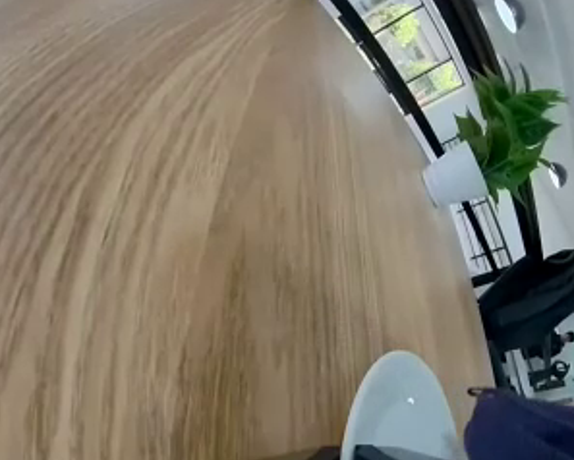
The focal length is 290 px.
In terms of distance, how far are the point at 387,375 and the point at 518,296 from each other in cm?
118.4

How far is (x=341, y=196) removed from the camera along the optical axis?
195 millimetres

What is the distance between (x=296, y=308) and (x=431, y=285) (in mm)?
226

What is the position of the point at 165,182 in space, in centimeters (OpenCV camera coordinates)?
(-4.0, -1.6, 9.9)

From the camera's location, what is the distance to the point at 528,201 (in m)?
0.835

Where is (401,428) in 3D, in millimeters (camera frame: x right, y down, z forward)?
(58, 102, 121)

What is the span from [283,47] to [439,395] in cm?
28.2

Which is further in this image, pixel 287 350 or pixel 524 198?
pixel 524 198

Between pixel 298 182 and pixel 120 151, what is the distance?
9.1 cm

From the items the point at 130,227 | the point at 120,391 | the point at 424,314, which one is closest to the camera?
the point at 120,391

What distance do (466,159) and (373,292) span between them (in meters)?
0.388

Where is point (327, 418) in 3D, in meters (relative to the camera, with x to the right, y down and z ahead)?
(0.014, 0.074, 0.099)

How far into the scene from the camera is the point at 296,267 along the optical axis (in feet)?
0.423

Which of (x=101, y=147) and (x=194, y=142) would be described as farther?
(x=194, y=142)

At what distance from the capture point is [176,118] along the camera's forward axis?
0.379 ft

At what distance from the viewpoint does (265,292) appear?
109 mm

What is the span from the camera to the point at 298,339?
10.9cm

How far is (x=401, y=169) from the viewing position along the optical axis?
1.232 feet

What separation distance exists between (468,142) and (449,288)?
27.4 cm

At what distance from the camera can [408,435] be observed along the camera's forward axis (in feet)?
0.392

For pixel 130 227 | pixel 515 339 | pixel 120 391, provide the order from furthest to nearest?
pixel 515 339 → pixel 130 227 → pixel 120 391

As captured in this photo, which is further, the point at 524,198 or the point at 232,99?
the point at 524,198

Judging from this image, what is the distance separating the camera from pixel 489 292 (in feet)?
3.242
